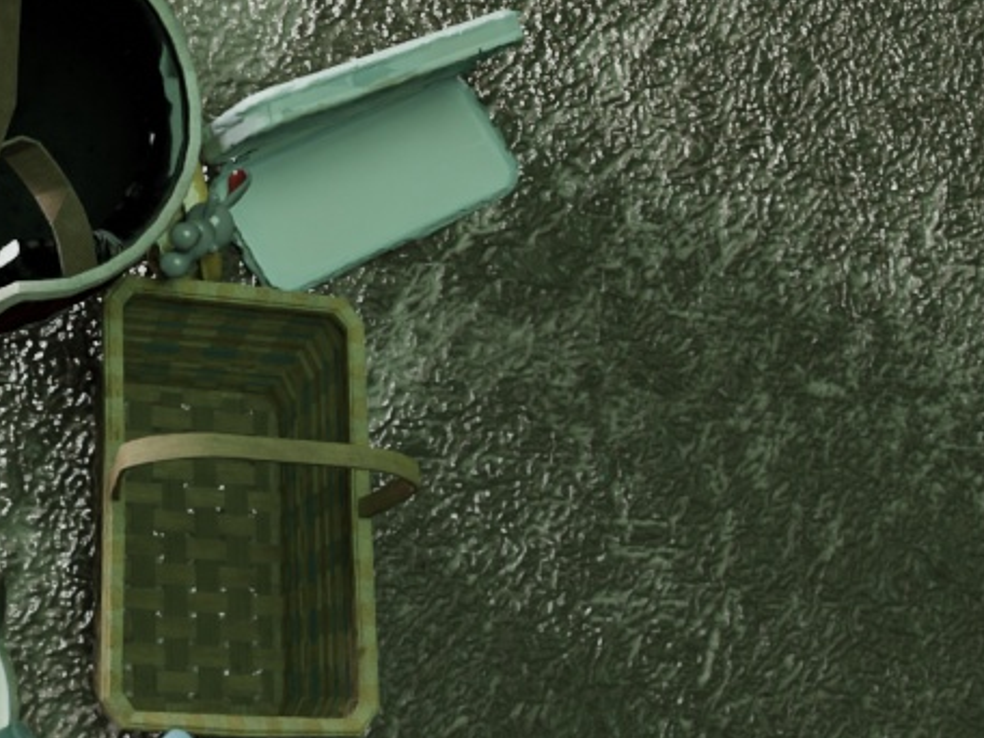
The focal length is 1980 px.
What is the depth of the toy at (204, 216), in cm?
108.5
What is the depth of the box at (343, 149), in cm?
119.4
